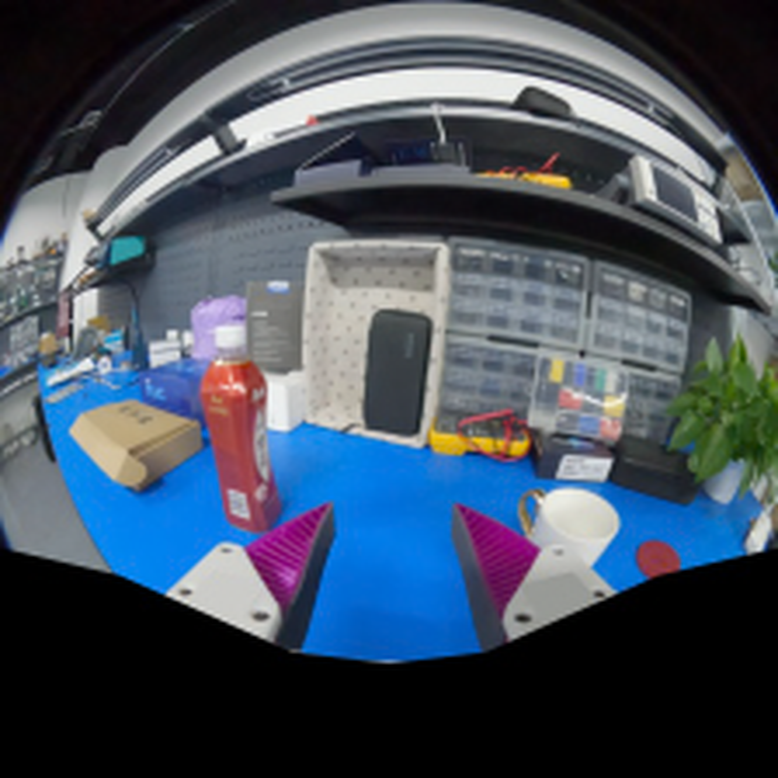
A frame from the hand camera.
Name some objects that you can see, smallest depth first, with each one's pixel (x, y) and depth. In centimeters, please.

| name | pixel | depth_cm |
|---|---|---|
| red bottle | [234, 394] | 23.7 |
| white mug | [581, 522] | 24.9 |
| small black box | [557, 456] | 42.4 |
| black power bank | [397, 342] | 49.9 |
| gray box | [498, 290] | 51.5 |
| gray box | [481, 376] | 56.8 |
| beige fabric storage bin | [345, 283] | 58.0 |
| gray box | [272, 307] | 59.5 |
| purple plastic bag | [210, 314] | 63.7 |

